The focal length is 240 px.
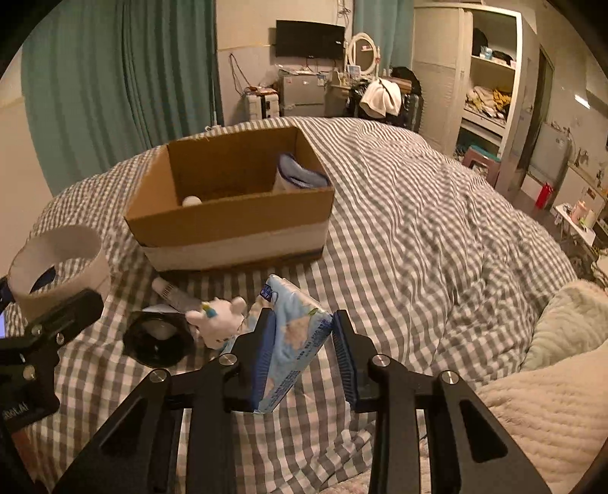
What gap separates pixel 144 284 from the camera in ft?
0.791

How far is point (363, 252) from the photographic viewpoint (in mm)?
307

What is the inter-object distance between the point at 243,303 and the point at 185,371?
3.86 inches

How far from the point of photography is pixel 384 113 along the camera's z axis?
128.1 cm

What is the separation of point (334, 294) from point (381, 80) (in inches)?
64.39

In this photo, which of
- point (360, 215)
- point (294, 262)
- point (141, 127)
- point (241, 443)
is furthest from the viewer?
point (141, 127)

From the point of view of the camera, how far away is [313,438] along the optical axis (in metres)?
0.169

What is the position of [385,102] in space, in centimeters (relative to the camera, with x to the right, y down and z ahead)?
(51.7, -93.0, 123.8)

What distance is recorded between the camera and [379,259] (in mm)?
299

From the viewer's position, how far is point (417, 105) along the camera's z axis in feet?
7.058

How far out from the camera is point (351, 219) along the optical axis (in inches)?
13.95

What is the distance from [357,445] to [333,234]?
10.40 inches

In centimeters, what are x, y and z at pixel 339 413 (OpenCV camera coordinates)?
(3.4, 15.8, 18.2)

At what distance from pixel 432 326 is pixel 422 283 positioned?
6.2 centimetres

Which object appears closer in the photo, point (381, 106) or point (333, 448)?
point (333, 448)

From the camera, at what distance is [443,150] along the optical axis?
7.335ft

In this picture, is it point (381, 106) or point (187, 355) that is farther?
point (381, 106)

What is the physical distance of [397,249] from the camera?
32.2 cm

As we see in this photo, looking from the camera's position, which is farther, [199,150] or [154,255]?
[199,150]

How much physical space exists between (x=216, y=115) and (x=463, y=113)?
8.700ft

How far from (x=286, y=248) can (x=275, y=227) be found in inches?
1.43

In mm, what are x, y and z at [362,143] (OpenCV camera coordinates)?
(168, -299, 618)

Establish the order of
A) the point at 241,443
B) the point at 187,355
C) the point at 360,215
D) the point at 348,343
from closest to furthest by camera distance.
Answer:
the point at 348,343
the point at 241,443
the point at 187,355
the point at 360,215
